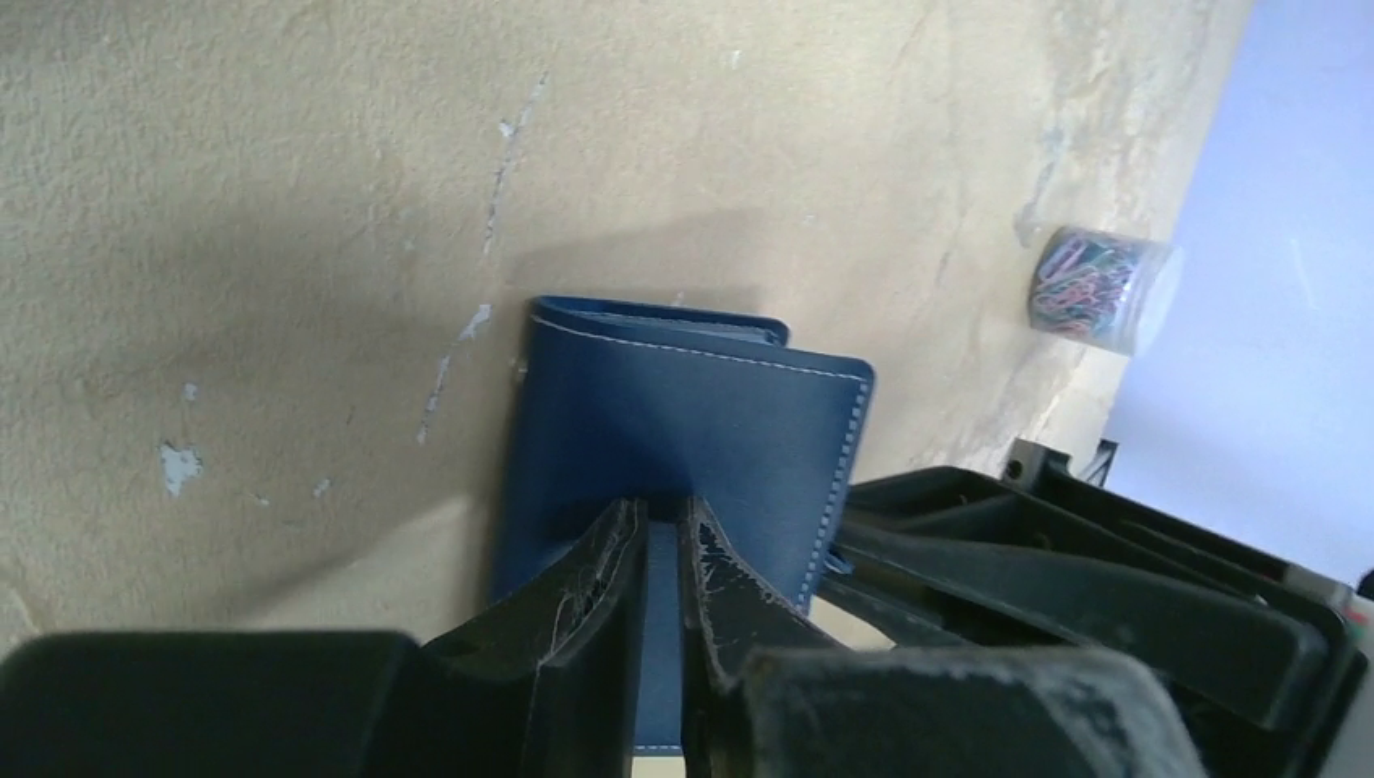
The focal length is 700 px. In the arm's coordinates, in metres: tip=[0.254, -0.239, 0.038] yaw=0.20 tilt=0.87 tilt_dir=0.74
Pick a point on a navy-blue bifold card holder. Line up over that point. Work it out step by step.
Navy-blue bifold card holder: at (674, 404)
Where the gripper would land: (570, 460)
Offset right in the image ~ 0.006 m
Offset up in the image ~ 0.023 m
Image right, in the arm's axes = (cos(yaw), sin(yaw)) = (cos(0.20), sin(0.20)) = (0.980, 0.199)
Image up, in the arm's axes = (-sin(yaw), cos(yaw)) = (-0.199, 0.980)
Move = offset right * image right + offset up * image up = 0.006 * (0.980, 0.199) + 0.023 * (-0.199, 0.980) = (0.001, 0.024) m
Target = tip + move = (0.254, -0.239) + (0.001, 0.024) = (0.255, -0.215) m
Length of the move = sqrt(0.001**2 + 0.024**2) = 0.024 m
Lined up before the move (within 0.02 m)? 0.024 >= 0.02, so no
